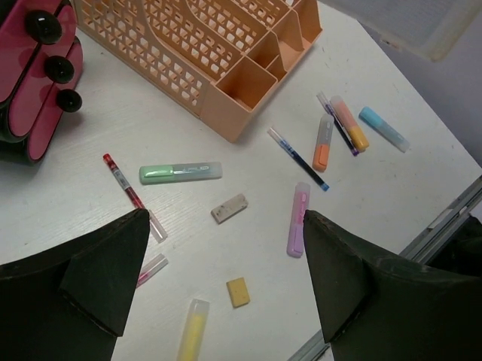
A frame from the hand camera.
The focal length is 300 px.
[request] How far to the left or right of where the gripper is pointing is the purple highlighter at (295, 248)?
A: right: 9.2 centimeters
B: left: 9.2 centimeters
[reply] A: right: 9.2 centimeters
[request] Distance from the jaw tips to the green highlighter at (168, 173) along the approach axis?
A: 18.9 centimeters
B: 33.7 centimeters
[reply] A: 18.9 centimeters
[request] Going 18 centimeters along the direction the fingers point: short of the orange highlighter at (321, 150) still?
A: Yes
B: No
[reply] A: Yes
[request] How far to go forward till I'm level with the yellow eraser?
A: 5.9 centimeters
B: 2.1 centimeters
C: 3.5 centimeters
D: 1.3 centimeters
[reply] A: 5.9 centimeters
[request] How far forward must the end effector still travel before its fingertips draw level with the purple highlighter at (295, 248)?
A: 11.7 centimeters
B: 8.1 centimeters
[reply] A: 11.7 centimeters
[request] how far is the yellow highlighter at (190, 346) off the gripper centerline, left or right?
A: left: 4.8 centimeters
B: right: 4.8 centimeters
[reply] A: left: 4.8 centimeters
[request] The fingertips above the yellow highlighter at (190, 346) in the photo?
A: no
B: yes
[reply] B: yes
